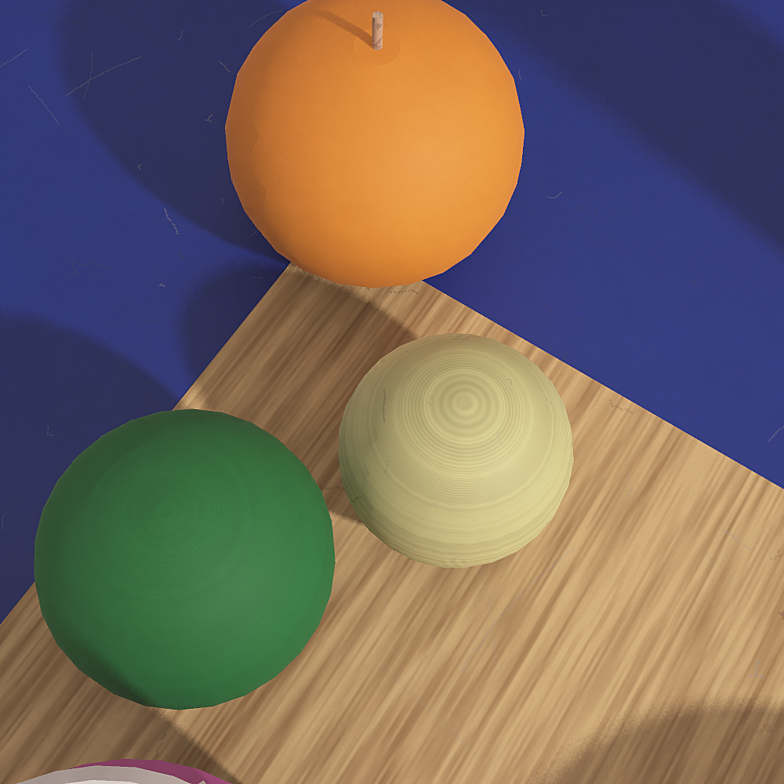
Quick check: how far is pixel x=239, y=466 from the ball at x=184, y=559 (inches)?

Approximately 0.9 inches

Checking: how far is the ball at x=184, y=559 from my camera right now (inches)?

Approximately 8.6 inches

For pixel x=490, y=685 and pixel x=239, y=466, which is farther from the camera?

Pixel x=490, y=685

How much distance separates the camera from pixel x=248, y=561 (inches)?

Approximately 8.8 inches

closest to cam between pixel x=459, y=586 and pixel x=241, y=611?

Pixel x=241, y=611

How far from the camera would you say pixel x=219, y=711 is (inches)?

Approximately 10.6 inches

Tell me the distance between pixel x=459, y=586 and pixel x=241, y=611. In inches, please.

Approximately 3.1 inches

